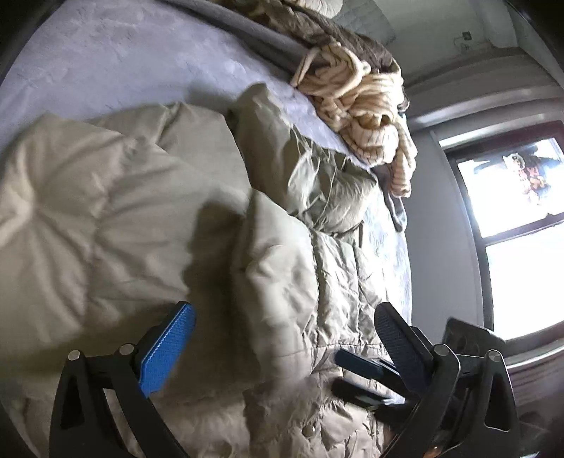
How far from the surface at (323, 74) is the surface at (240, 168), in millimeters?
About 302 millimeters.
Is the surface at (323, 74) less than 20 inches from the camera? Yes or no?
Yes.
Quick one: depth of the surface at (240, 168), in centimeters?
About 16.7 centimeters.
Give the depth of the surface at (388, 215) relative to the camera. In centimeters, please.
About 55.2 centimeters.
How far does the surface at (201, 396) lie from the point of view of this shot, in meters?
About 0.114 meters.
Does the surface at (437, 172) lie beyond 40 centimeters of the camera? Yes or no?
Yes.
